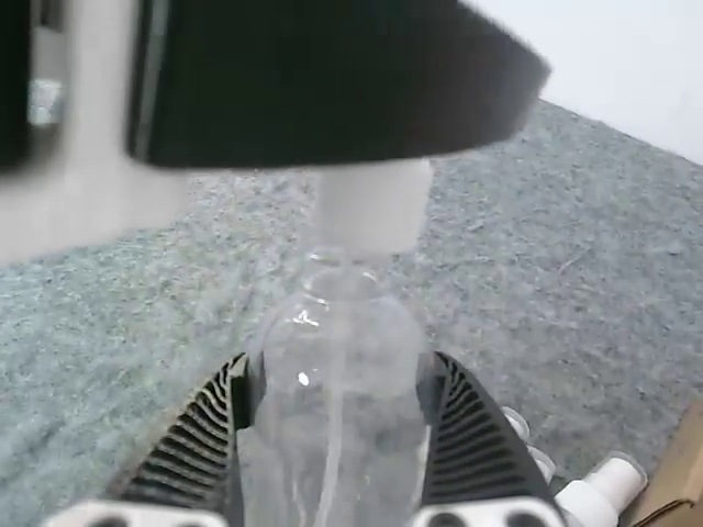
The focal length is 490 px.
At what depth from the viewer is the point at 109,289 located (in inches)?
10.65

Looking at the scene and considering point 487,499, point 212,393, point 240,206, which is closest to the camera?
point 487,499

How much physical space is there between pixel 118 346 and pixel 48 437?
0.049 meters

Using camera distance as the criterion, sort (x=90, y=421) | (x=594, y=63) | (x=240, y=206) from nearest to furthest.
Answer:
(x=90, y=421)
(x=240, y=206)
(x=594, y=63)

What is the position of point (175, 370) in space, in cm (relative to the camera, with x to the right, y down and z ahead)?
(-9.0, 5.2, 24.2)

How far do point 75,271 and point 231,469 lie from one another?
0.237 m

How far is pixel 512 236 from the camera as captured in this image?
31.4cm

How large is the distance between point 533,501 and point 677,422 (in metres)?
0.216

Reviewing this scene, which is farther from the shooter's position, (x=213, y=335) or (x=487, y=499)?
(x=213, y=335)

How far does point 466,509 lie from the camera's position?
73mm

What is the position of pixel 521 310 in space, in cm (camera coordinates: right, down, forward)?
(8.9, 2.5, 27.4)

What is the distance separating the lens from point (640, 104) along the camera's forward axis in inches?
15.74

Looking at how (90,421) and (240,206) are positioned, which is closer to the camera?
(90,421)

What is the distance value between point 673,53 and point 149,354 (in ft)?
1.367

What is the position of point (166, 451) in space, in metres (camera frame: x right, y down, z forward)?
(-0.034, 0.033, 0.087)

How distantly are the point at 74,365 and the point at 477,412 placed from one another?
21.8 centimetres

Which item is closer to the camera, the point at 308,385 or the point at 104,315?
the point at 308,385

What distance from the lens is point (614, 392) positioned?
0.248 metres

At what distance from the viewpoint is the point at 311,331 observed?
0.125 m

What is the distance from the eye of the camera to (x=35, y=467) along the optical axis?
0.700 ft

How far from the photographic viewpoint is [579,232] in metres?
0.324

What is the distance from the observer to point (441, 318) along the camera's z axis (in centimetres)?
26.7

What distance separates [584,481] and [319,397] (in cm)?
15.2
